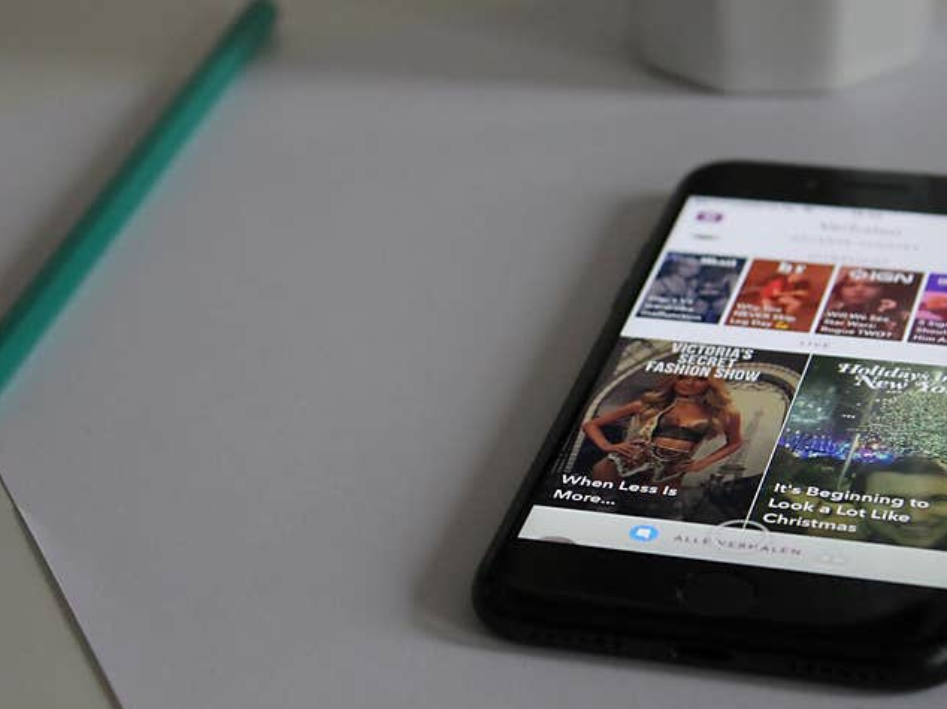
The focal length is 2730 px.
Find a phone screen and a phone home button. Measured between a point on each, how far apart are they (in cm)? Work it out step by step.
Phone screen: pixel (801, 393), depth ≈ 38.8 cm
Phone home button: pixel (717, 594), depth ≈ 35.8 cm
Difference in the image plane ≈ 3.0 cm
Depth difference = 38.8 − 35.8 = 3.0 cm
Straight-line distance = √(difference in the image plane² + depth difference²) = √(3.0² + 3.0²) = 4.2 cm
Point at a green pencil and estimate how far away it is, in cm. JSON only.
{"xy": [96, 230], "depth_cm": 45.3}
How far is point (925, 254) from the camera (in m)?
0.413
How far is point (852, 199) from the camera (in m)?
0.427
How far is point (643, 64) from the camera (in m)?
0.490
